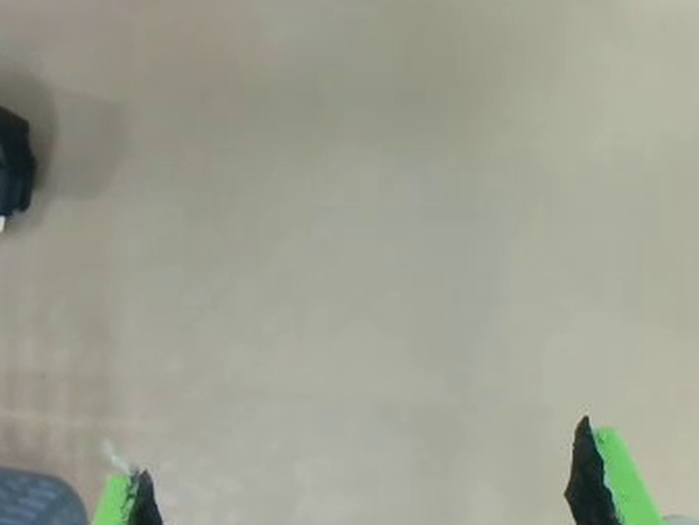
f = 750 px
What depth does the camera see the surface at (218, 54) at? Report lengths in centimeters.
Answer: Estimated at 29.6 cm.
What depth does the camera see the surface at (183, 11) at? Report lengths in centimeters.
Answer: Estimated at 29.5 cm.
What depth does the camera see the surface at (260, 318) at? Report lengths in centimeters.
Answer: Estimated at 30.4 cm.
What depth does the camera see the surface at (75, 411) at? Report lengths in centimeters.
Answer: Estimated at 31.2 cm.
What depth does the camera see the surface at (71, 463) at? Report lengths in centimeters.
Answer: Estimated at 31.4 cm.
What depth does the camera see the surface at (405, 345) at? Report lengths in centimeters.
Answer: Estimated at 30.3 cm.
